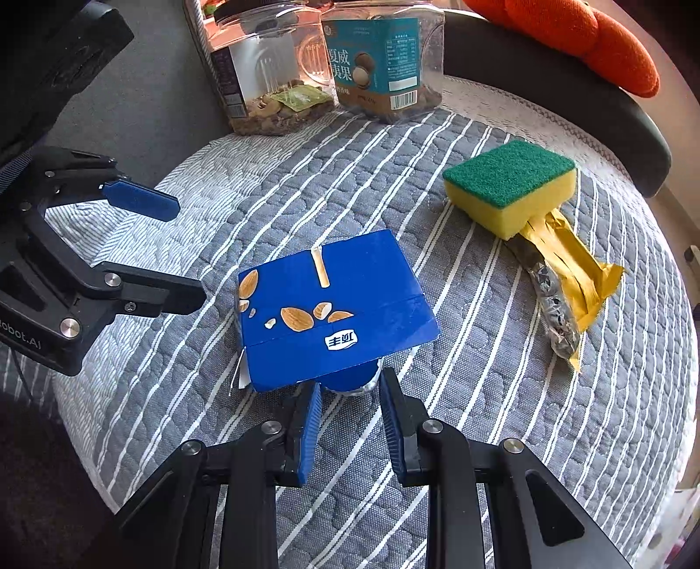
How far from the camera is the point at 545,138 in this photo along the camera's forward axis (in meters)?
0.217

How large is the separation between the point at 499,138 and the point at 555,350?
8.96 inches

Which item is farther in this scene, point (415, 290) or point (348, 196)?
point (348, 196)

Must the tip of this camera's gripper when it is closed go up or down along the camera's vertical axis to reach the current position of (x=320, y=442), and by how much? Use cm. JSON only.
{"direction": "down", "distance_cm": 3.9}

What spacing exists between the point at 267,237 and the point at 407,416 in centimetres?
16.0

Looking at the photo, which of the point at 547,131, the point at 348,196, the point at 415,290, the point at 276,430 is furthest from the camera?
the point at 547,131

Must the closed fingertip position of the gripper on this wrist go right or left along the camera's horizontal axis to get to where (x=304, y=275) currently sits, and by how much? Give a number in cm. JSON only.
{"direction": "left", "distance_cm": 2.2}

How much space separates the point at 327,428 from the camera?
137 mm

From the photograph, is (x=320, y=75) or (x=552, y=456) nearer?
(x=552, y=456)

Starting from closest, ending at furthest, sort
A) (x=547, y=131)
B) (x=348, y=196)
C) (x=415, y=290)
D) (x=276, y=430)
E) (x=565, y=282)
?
1. (x=276, y=430)
2. (x=415, y=290)
3. (x=565, y=282)
4. (x=348, y=196)
5. (x=547, y=131)

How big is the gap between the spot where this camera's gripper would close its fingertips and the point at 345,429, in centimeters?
3.2

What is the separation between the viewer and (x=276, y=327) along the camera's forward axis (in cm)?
11.1

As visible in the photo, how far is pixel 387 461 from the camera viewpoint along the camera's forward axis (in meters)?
0.129

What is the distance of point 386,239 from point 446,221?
8.5cm

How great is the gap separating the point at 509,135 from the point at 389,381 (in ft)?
0.967

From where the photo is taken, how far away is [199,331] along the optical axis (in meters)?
0.165

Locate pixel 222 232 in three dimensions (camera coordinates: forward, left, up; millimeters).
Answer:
(197, 106, 60)

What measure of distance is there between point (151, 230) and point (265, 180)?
0.129m

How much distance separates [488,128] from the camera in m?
0.227

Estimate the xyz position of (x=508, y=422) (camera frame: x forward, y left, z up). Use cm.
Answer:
(13.1, -9.3, -6.9)

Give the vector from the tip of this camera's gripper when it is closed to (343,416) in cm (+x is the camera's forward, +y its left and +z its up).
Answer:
(1.0, 0.6, -2.4)

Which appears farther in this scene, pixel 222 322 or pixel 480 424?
pixel 222 322

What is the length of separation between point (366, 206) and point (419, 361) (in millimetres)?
119

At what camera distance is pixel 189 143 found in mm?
228

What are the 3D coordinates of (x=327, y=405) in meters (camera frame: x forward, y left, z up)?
(0.143, 0.014, -0.055)

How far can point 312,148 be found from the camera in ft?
0.756

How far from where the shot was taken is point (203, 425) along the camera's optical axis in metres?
0.140
